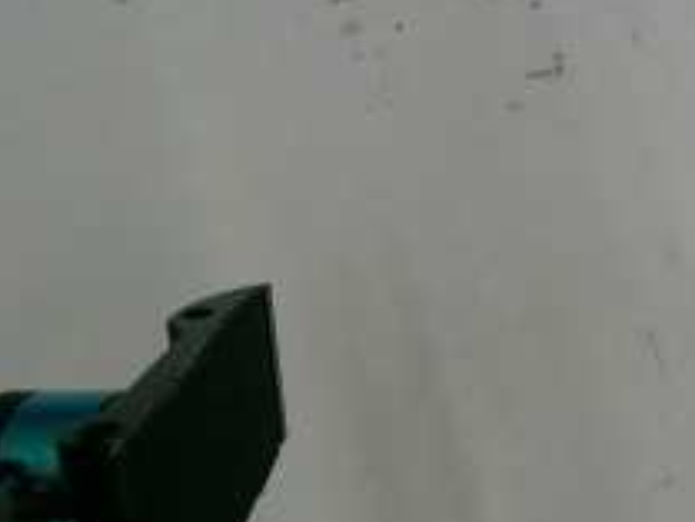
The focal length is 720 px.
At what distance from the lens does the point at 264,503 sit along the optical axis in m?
0.202

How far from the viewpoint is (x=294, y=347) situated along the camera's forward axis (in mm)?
212

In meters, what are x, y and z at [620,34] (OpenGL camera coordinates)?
(0.092, 0.077, -0.234)

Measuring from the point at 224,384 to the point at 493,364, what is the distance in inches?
5.29

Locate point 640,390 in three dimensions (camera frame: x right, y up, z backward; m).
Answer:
(0.088, -0.039, -0.206)

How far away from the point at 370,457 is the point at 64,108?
13.5 cm

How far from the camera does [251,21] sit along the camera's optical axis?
236mm

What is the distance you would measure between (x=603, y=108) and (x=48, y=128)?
0.169 meters

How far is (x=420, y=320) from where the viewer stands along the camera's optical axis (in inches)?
8.38

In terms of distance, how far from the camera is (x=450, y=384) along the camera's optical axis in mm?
208

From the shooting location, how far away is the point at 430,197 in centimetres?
22.1

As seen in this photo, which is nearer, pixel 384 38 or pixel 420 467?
pixel 420 467

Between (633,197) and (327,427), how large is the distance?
119 millimetres

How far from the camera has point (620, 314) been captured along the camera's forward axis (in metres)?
0.212

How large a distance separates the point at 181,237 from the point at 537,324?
0.107 metres

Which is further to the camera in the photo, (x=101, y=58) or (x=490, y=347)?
(x=101, y=58)

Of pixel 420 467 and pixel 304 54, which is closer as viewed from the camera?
pixel 420 467

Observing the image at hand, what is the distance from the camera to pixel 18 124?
229mm

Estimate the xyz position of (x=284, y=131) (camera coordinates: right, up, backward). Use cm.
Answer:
(-1.8, 3.9, -22.7)

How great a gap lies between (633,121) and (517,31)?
1.92 inches

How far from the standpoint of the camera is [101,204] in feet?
0.730
